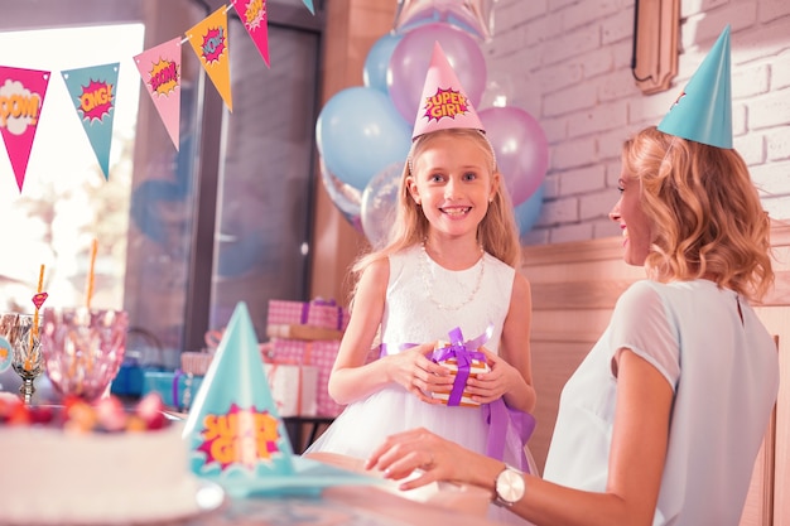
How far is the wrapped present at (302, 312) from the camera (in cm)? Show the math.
Edges: (267, 309), (348, 316)
Physical size ≈ 30.7 cm
Apparent size = √((348 - 267)² + (316 - 309)²) = 81 px
Focal length ≈ 960 px
Distance from the camera = focal length × physical size / apparent size = 960 × 30.7 / 81 = 363.9 cm
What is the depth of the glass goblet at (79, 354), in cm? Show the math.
Edges: (84, 307), (84, 398)
Physical size ≈ 8.5 cm
Apparent size = 398 - 307 = 91 px
Distance from the camera = focal length × physical size / apparent size = 960 × 8.5 / 91 = 89.7 cm
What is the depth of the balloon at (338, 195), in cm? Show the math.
Edges: (320, 158), (362, 232)
Physical size ≈ 30.4 cm
Apparent size = √((362 - 320)² + (232 - 158)²) = 85 px
Distance from the camera = focal length × physical size / apparent size = 960 × 30.4 / 85 = 343.3 cm
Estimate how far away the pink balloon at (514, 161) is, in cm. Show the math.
Edges: (491, 107), (527, 199)
Physical size ≈ 30.9 cm
Apparent size = √((527 - 491)² + (199 - 107)²) = 99 px
Distance from the camera = focal length × physical size / apparent size = 960 × 30.9 / 99 = 299.6 cm
